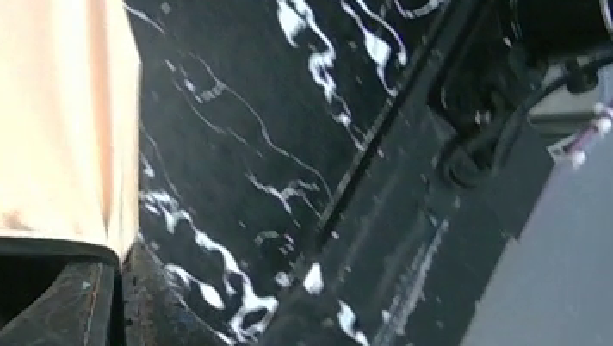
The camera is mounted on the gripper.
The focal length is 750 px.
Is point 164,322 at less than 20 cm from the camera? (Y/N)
Y
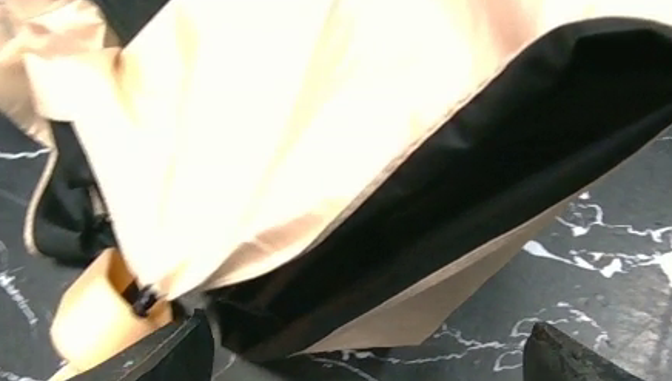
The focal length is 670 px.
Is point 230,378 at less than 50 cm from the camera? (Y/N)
Y
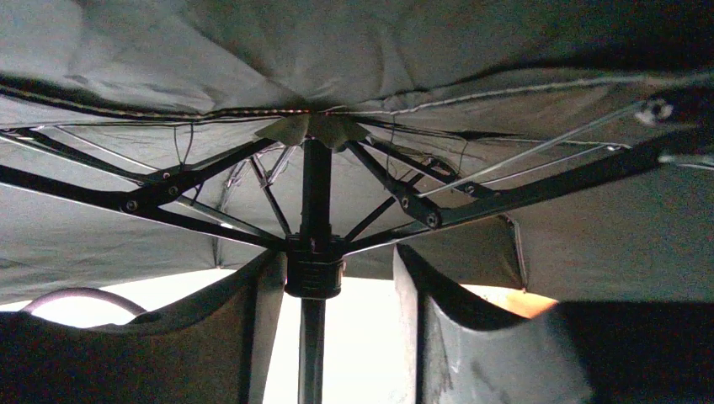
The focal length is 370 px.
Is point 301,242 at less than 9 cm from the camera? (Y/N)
N
